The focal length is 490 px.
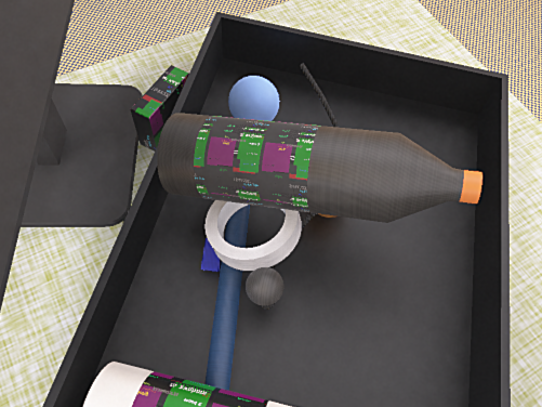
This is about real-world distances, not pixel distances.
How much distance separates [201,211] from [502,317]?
1.156 feet

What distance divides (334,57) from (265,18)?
16.8 cm

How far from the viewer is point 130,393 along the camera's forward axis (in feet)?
1.369

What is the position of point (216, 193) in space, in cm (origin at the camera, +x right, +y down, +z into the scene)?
(-5.5, -1.0, 49.9)

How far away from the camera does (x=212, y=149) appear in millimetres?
480

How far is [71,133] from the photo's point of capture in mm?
639

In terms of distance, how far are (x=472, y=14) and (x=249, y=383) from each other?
7.505 ft

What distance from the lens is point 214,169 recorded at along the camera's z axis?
18.95 inches

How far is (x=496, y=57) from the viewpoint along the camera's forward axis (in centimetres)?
214.7

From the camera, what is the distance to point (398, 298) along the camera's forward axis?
1.826ft

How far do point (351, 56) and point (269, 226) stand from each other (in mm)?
267

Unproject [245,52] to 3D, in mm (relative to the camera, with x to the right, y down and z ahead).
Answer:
(-37, -217, 715)

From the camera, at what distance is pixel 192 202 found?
605mm

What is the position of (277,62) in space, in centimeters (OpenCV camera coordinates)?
(1.0, -20.4, 71.6)

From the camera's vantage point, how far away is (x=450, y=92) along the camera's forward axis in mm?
686

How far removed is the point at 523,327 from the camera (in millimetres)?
550
